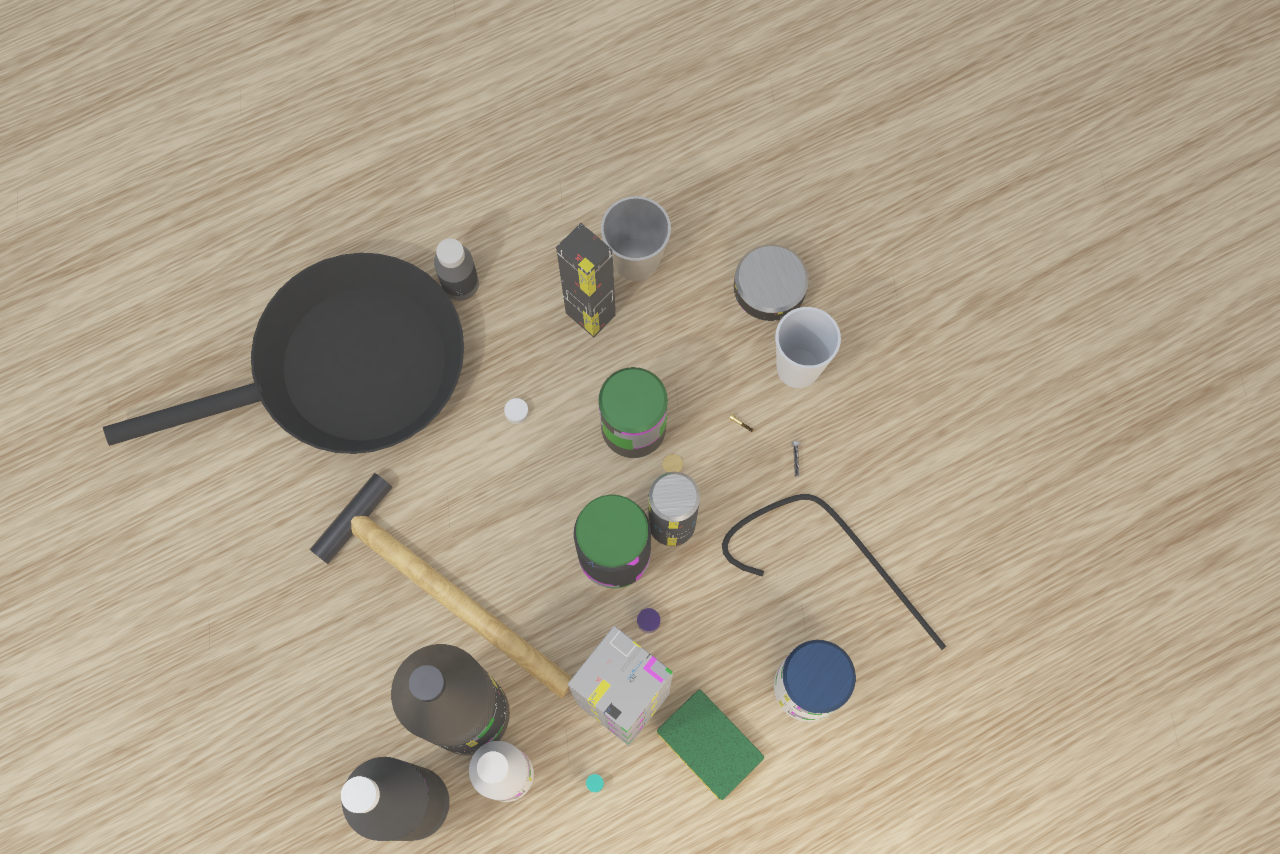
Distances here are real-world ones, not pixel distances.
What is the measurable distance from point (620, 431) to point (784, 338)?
0.227 m

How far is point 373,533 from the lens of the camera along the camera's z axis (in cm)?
154.6

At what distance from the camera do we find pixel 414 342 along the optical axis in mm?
1631

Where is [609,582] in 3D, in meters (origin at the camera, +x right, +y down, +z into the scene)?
(-0.033, 0.167, 1.514)

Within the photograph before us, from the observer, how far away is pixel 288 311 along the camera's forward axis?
1.622 metres

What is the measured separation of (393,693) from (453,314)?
486mm

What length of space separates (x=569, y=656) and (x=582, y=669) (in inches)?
8.66

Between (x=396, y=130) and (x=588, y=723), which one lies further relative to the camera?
(x=396, y=130)

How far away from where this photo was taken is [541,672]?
150.4cm

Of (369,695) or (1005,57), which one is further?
(1005,57)

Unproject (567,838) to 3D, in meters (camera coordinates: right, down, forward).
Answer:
(-0.076, 0.432, 1.480)

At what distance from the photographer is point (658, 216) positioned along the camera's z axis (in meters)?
1.602

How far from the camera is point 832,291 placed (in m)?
1.652

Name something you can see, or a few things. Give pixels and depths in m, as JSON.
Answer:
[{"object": "cap", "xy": [648, 620], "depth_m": 1.526}, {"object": "bottle", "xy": [394, 800], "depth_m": 1.269}]

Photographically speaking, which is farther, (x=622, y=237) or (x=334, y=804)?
(x=622, y=237)

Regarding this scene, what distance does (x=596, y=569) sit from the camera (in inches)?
57.41

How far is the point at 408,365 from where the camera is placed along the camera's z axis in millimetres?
1623

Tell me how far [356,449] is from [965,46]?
890 mm
